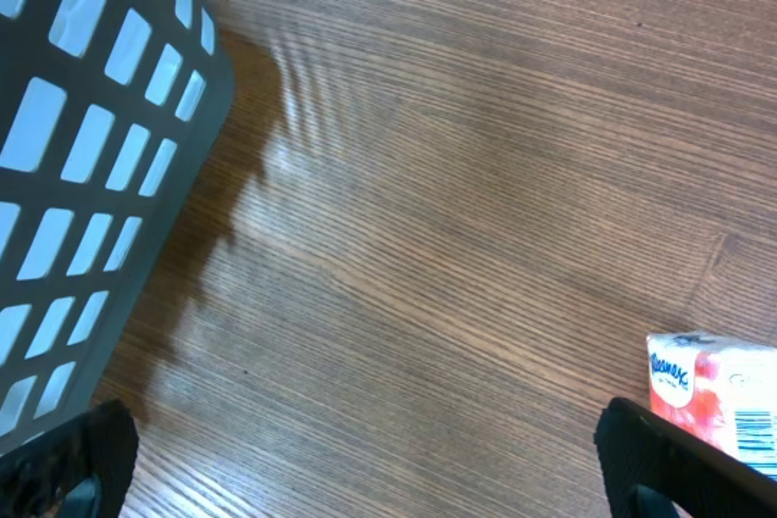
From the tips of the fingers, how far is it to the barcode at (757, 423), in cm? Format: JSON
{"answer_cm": 15.1}
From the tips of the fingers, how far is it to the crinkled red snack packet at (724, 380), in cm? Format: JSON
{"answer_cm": 14.3}
